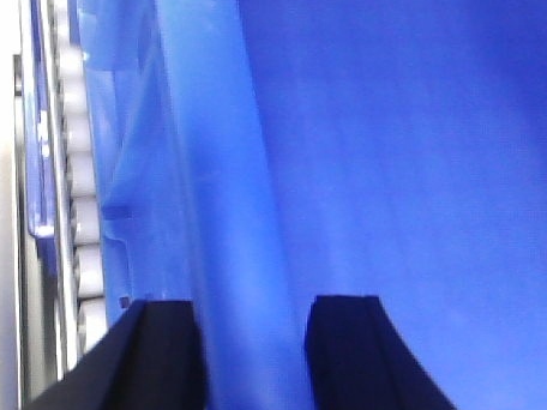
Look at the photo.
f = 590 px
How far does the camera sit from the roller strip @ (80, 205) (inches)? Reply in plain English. Relative to the camera, the roller strip @ (80, 205) sits at a depth of 15 in.
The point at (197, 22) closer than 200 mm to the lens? Yes
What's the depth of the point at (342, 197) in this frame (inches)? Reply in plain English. The z-distance from the camera to the point at (342, 197) is 12 in.
